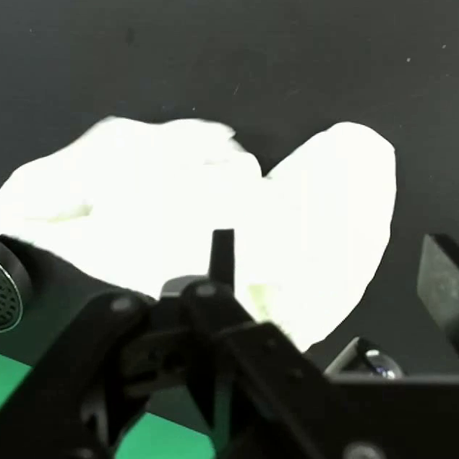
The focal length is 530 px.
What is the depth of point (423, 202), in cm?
30.7
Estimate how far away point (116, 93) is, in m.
0.320
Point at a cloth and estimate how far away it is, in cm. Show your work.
Location: (121, 203)
Edge pixels: (68, 146), (381, 254)
Apparent span = √((381 − 68)² + (254 − 146)²) = 331 px
True span ≈ 21.2 cm
Distance from the camera = focal length × true span / apparent span = 530 × 21.2 / 331 = 33.9 cm
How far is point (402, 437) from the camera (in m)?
0.082
